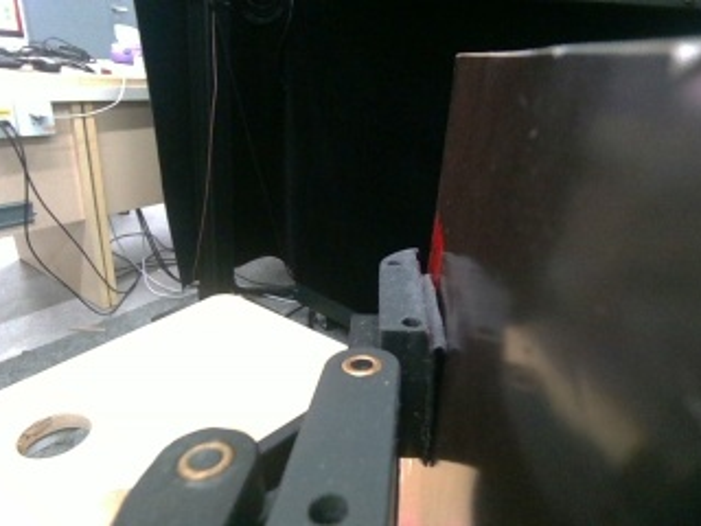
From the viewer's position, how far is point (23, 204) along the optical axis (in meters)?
1.36

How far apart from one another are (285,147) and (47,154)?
653mm

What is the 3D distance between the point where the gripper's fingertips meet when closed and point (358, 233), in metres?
1.33

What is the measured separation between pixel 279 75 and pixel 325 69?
0.583 ft

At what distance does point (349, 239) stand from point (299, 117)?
0.40 metres

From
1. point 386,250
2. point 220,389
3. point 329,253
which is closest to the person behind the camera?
point 220,389

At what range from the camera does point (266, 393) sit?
1.491 ft

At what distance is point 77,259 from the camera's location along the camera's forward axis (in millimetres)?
1592

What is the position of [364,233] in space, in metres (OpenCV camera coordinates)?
(0.045, -0.088, 1.417)

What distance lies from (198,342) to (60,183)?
1167 mm

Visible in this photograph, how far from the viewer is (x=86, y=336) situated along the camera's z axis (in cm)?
151.4

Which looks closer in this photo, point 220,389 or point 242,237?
point 220,389

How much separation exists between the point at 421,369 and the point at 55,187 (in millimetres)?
1595

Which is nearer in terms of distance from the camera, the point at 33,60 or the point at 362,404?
the point at 362,404

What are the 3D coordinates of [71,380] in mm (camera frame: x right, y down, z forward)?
(-256, 108, 455)

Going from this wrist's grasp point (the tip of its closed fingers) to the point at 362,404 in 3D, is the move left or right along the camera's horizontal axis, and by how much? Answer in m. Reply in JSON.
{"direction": "left", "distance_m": 0.017}

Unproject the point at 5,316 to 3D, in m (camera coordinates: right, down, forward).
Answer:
(-1.082, 0.169, 1.575)

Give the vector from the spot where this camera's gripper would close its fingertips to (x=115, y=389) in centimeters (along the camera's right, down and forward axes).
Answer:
(-23.1, 10.7, 33.4)

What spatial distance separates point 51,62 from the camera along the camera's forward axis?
56.75 inches

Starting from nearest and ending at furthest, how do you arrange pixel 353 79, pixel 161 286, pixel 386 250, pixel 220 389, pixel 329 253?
1. pixel 220 389
2. pixel 353 79
3. pixel 386 250
4. pixel 329 253
5. pixel 161 286

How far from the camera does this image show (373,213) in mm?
1370

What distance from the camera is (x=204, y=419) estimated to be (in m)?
0.42

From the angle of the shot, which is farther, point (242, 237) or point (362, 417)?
point (242, 237)

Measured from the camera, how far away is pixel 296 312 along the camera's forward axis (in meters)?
1.72

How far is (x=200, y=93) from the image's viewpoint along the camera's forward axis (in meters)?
1.33

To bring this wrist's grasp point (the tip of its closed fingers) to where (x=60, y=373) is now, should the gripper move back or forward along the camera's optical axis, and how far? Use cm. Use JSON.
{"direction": "forward", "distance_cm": 35.0}

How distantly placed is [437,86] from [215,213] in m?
0.76
